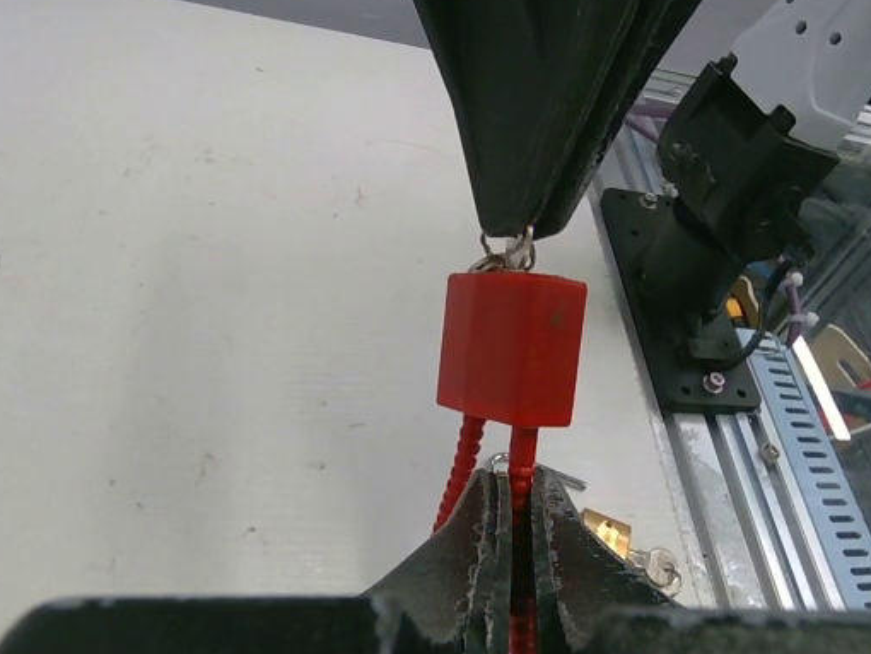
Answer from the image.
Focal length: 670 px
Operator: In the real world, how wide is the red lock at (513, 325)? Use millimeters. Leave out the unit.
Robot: 30
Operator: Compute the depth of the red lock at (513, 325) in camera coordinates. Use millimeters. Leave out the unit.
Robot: 132
